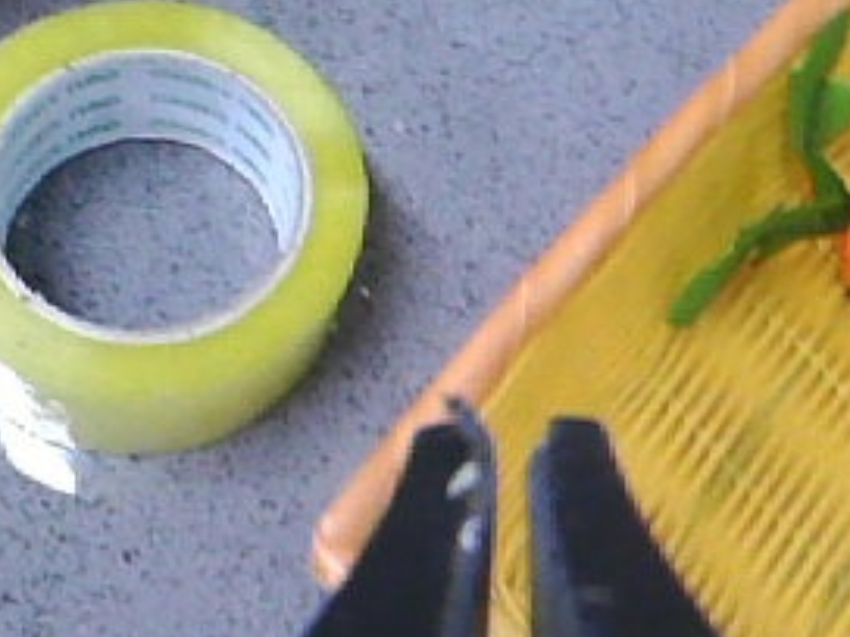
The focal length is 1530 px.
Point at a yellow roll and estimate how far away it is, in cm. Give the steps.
Pixel: (139, 70)
Opposite edges: (140, 1), (140, 451)
Span in the image = 451 − 1 = 450 px
Real span ≈ 11.5 cm
Distance from the camera = focal length × real span / span in the image = 1530 × 11.5 / 450 = 39.1 cm
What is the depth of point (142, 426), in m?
0.38
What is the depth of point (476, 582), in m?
0.09
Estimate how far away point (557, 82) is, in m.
0.47
